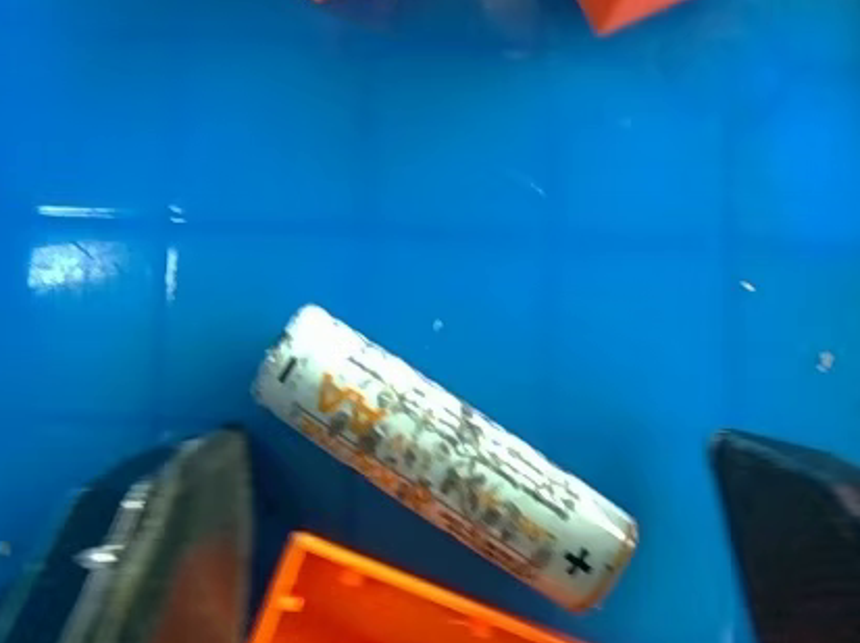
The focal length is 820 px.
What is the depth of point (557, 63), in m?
0.11
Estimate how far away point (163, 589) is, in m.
0.07
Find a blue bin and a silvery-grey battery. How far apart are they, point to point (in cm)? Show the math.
Blue bin: at (57, 150), depth ≈ 10.2 cm
Silvery-grey battery: at (371, 410), depth ≈ 9.2 cm
Offset across the image ≈ 5.1 cm
Depth offset = 10.2 - 9.2 = 1.0 cm
Straight-line distance = √(offset across the image² + depth offset²) = √(5.1² + 1.0²) = 5.2 cm
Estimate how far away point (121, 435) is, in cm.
10.0
